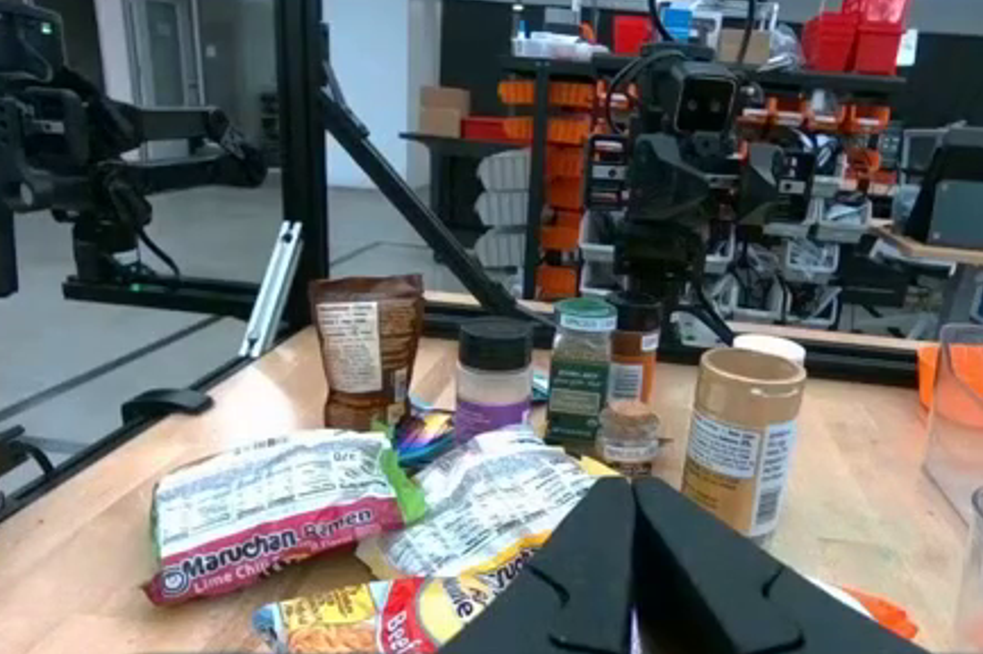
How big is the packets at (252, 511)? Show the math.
Physical size ≈ 12.5 cm
Edges: (152, 549), (396, 457)
Size in the image = √((396 − 152)² + (549 − 457)²) = 261 px
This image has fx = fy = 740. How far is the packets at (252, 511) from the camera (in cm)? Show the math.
Depth = focal length × physical size / size in the image = 740 × 12.5 / 261 = 35.4 cm
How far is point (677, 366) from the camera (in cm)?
72.9
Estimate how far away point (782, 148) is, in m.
0.572
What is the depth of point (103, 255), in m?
0.771
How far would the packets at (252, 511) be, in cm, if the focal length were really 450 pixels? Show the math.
Depth = focal length × physical size / size in the image = 450 × 12.5 / 261 = 21.6 cm
